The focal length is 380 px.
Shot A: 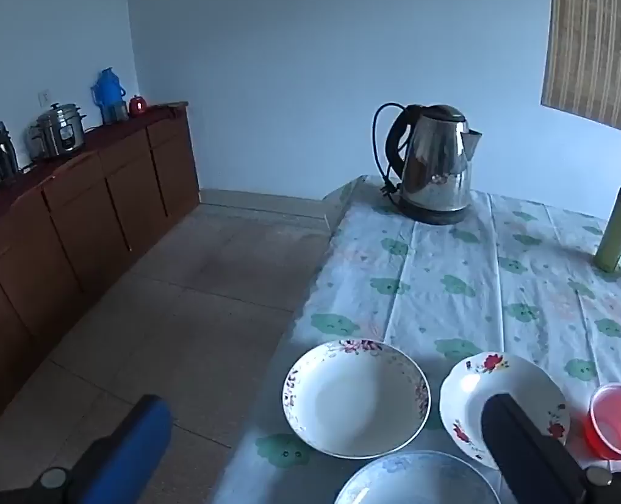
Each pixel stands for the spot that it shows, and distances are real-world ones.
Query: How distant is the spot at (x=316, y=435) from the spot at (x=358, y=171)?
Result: About 1970mm apart.
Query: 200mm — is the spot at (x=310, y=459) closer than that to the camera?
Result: No
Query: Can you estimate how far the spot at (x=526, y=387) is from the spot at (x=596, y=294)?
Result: Straight line: 332mm.
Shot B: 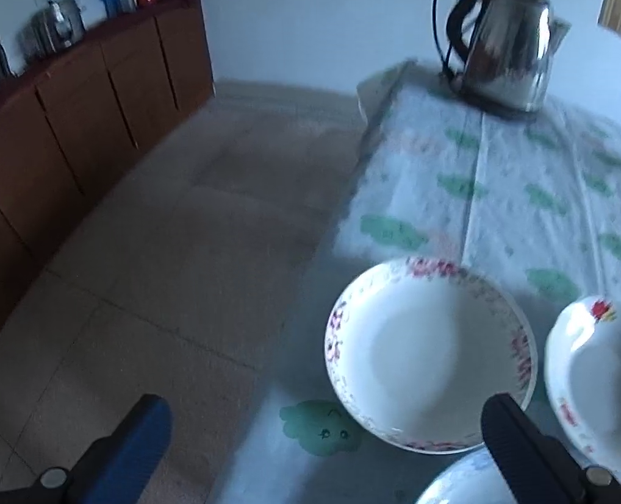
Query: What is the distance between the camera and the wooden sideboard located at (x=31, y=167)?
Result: Close to 1241mm.
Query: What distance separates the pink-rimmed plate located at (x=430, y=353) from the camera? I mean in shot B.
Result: 294mm from the camera.
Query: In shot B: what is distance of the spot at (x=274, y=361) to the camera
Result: The spot at (x=274, y=361) sits about 295mm away.
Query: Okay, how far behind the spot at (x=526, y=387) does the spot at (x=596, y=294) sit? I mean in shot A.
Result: 159mm farther.
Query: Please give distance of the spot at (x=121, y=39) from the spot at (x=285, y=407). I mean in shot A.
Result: Around 2659mm.
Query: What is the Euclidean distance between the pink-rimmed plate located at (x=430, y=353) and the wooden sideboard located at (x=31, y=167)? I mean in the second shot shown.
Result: It's about 1670mm.
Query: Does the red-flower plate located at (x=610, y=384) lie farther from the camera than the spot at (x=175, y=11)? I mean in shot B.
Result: No
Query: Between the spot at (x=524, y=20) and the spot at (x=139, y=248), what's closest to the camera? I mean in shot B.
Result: Closer: the spot at (x=524, y=20)
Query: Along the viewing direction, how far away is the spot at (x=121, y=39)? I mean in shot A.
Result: It's roughly 2031mm from the lens.
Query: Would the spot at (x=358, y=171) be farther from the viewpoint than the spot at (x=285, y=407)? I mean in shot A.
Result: Yes
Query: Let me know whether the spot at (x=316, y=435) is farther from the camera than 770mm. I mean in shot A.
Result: No
